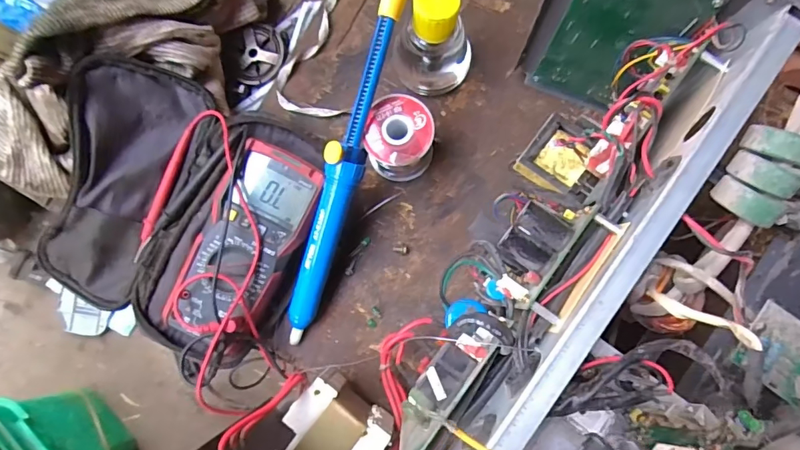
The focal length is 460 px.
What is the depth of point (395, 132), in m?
0.401
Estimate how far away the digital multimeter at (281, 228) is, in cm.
41.5
